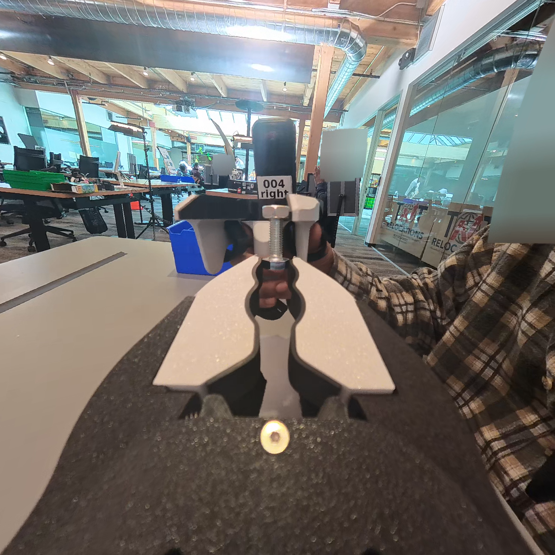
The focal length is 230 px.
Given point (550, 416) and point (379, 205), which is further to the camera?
point (379, 205)

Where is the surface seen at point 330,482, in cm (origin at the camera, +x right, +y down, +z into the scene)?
(1.0, 3.8, 4.3)

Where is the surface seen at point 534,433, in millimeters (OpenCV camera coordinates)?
(244, 148, 221)

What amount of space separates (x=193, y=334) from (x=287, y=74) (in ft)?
15.290

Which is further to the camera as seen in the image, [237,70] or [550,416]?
[237,70]

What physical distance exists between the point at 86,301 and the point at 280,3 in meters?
4.578

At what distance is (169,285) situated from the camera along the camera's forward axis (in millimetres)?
464

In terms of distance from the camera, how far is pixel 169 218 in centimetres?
425.1

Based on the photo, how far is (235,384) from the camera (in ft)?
0.226

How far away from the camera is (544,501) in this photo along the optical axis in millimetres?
187

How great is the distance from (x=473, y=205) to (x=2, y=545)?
10.767 feet

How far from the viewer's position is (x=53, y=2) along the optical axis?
2.836 meters

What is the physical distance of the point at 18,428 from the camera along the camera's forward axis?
0.195 metres

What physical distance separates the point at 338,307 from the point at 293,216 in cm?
6.5

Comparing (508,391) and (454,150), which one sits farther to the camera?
(454,150)

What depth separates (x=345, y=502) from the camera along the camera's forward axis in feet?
0.135

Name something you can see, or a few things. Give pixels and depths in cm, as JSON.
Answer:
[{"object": "bolt", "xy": [275, 237], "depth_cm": 13.0}]

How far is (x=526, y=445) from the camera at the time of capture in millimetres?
218
